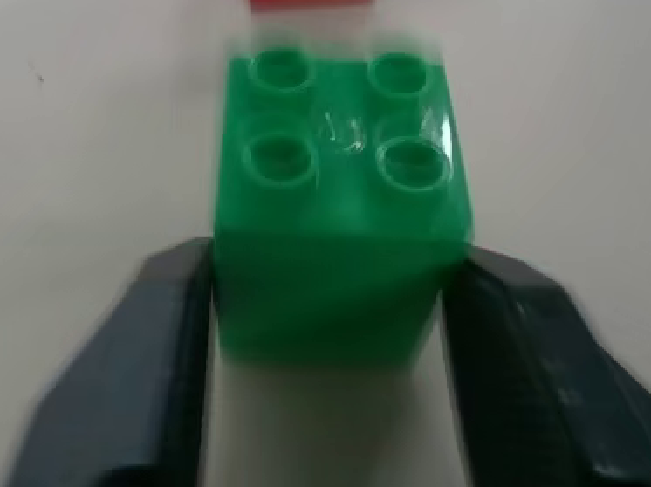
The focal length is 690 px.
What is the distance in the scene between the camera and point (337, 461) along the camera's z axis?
9.5cm

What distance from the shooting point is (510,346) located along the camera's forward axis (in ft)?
0.254

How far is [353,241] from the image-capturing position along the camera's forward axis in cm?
8.7

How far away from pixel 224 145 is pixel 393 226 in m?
0.026

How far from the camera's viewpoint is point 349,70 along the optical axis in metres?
0.104

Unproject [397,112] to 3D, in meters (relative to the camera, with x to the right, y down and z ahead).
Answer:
(0.010, -0.019, 0.098)

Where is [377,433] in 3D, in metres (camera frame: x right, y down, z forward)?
(0.007, 0.026, 0.096)

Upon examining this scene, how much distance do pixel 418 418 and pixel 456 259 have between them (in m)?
0.023

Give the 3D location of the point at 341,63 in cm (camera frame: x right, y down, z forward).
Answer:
(0.2, -2.7, 10.4)

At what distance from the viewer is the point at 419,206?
8.9 cm

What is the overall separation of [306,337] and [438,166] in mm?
32

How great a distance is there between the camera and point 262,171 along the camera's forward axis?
0.297 feet

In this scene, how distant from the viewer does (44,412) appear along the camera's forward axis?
0.210 feet

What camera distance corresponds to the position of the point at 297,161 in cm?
9.1

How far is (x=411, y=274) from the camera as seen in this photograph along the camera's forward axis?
0.093 metres

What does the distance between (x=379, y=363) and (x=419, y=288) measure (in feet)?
0.042
